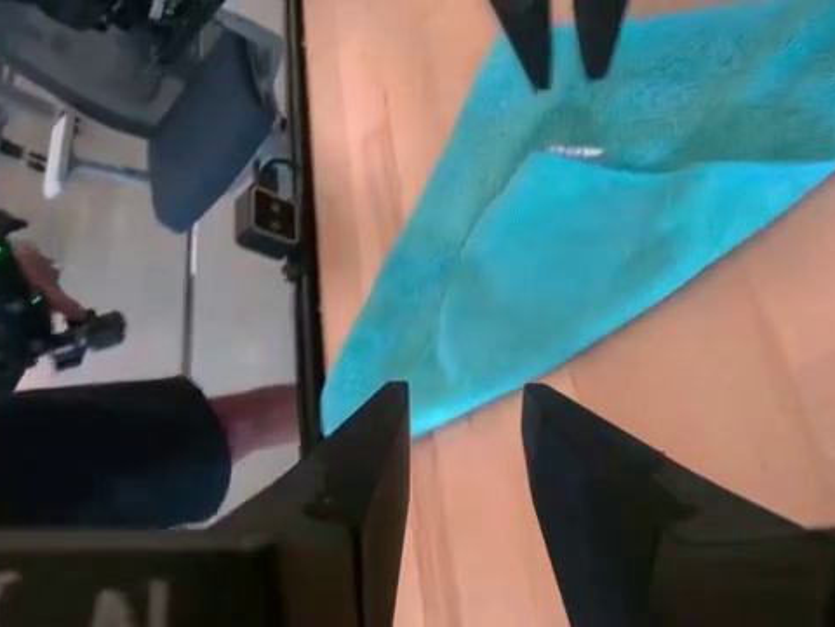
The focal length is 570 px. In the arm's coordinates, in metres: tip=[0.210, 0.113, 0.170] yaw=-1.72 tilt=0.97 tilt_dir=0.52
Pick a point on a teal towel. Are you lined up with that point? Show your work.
Teal towel: pixel (559, 234)
Going straight down, the gripper lands at: (737, 466)
Gap right in the picture ≈ -0.068 m
Gap up in the picture ≈ 0.126 m
Picture right, in the arm's axes = (cos(yaw), sin(yaw)) = (cos(-1.72), sin(-1.72)) = (-0.149, -0.989)
Picture up, in the arm's axes = (-sin(yaw), cos(yaw)) = (0.989, -0.149)
Move = gap right × picture right + gap up × picture up = -0.068 × (-0.149, -0.989) + 0.126 × (0.989, -0.149) = (0.135, 0.048) m
Goal = tip + move = (0.210, 0.113) + (0.135, 0.048) = (0.345, 0.161) m
Distance to move = √(0.135² + 0.048²) = 0.143 m
Lined up (within 0.02 m)? 0.143 ≥ 0.02, so no
